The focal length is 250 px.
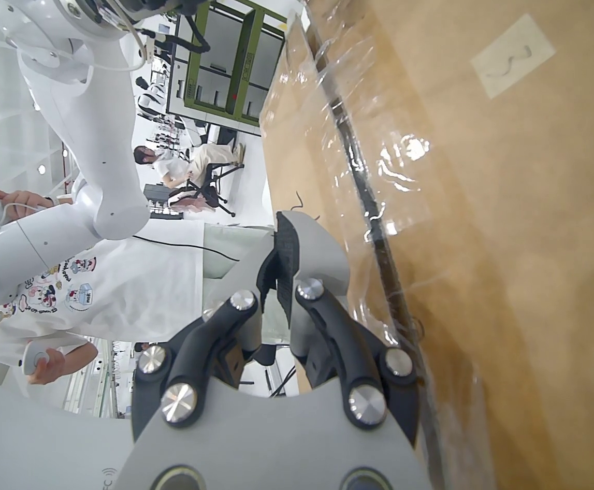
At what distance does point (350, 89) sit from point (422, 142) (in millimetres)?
63

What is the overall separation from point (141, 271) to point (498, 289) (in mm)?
727

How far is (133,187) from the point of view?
15.15 inches

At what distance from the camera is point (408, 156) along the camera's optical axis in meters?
0.105

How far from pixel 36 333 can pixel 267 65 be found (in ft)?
6.019

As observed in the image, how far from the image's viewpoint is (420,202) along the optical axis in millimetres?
101

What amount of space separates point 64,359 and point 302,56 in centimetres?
90.1

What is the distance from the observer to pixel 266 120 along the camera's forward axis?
25.2 centimetres

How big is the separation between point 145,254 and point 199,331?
27.02 inches

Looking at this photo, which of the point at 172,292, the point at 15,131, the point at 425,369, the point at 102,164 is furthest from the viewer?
the point at 15,131

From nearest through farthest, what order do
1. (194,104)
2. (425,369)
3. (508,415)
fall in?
(508,415)
(425,369)
(194,104)

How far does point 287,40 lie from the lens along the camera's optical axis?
0.198 meters

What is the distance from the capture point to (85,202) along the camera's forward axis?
0.375 meters

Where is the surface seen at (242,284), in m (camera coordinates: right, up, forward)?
(-0.022, -0.015, 0.093)

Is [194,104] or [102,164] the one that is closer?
[102,164]

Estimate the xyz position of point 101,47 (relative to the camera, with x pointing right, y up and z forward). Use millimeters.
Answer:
(-192, 193, 208)

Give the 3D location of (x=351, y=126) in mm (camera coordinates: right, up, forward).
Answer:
(29, 67, 136)

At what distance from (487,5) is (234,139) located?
319.5 cm

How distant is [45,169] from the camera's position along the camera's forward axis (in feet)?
15.347

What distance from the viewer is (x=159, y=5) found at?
133mm

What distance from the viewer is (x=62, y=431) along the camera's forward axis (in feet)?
0.733

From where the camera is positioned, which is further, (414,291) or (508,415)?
(414,291)

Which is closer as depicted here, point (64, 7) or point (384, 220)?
point (384, 220)
